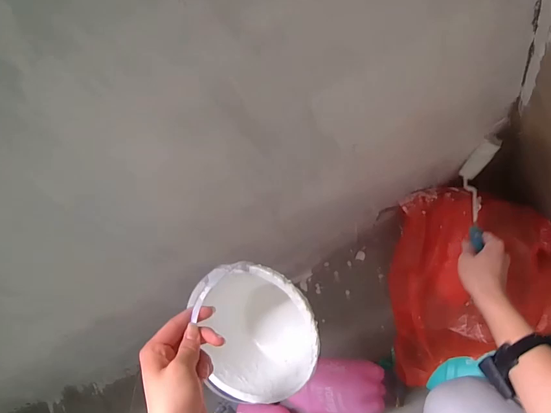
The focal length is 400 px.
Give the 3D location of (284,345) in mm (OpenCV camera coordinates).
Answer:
(3, 217, 606)

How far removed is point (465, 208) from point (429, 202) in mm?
73

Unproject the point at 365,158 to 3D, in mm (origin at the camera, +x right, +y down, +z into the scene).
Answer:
(143, -77, 616)

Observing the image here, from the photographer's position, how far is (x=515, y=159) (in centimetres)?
69.1

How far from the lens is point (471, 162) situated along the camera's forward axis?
70.1cm

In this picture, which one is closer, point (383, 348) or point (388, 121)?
point (388, 121)

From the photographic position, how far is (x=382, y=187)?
71.5cm

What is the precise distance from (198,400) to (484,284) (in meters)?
0.39

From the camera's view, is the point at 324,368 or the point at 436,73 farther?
the point at 324,368

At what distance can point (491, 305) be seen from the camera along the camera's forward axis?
45.5 cm

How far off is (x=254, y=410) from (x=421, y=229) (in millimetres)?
546

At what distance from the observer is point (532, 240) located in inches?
23.69

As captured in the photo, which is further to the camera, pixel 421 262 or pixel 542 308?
pixel 421 262

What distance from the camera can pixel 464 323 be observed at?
0.70 m

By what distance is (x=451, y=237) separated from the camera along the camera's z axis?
710mm

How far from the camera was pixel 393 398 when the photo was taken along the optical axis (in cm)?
75.3

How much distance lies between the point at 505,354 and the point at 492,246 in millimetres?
168

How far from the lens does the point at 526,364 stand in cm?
37.8

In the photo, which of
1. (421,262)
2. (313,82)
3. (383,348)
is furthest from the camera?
(383,348)

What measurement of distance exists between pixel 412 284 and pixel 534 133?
1.246 feet

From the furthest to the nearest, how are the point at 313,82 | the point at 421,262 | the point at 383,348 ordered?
the point at 383,348
the point at 421,262
the point at 313,82

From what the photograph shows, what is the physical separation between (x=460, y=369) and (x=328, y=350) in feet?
1.13

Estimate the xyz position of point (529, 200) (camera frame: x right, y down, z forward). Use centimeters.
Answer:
(52.0, -0.8, 69.7)
